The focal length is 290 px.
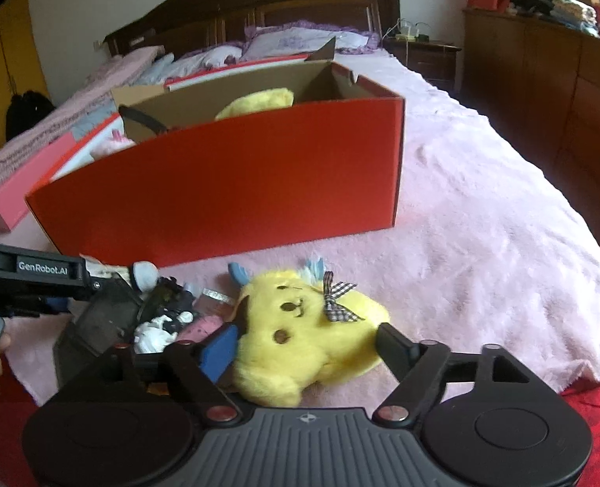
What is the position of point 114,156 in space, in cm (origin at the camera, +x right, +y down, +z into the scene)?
(-13.8, -6.6, 17.9)

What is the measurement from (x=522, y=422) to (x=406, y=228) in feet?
0.737

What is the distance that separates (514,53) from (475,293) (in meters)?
1.612

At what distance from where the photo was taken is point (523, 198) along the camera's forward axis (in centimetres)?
27.1

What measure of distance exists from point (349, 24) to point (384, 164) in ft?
5.828

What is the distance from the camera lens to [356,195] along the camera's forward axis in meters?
0.229

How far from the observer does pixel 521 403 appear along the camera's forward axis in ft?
0.153

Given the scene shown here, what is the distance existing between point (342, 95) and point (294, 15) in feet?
5.441

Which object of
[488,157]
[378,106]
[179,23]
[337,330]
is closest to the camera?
[337,330]

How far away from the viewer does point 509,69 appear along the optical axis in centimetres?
103.9

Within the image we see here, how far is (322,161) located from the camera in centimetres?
20.7

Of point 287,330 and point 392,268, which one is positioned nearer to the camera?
point 287,330

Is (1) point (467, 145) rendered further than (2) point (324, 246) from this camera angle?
Yes

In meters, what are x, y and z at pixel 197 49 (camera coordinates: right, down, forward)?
(-0.693, -1.309, 1.553)

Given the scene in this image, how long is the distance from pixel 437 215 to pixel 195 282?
0.756 ft

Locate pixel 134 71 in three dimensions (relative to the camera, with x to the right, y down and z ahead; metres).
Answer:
(-0.948, -0.997, 1.256)

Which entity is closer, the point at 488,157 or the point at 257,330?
the point at 257,330

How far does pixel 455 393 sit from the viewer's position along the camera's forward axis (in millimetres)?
126

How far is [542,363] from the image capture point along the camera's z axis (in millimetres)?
137

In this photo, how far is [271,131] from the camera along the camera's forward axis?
0.615ft

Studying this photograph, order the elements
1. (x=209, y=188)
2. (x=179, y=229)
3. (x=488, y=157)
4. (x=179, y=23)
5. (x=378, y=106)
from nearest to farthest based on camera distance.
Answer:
(x=378, y=106)
(x=209, y=188)
(x=179, y=229)
(x=488, y=157)
(x=179, y=23)

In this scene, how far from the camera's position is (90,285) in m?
0.155

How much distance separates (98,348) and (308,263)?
0.580ft
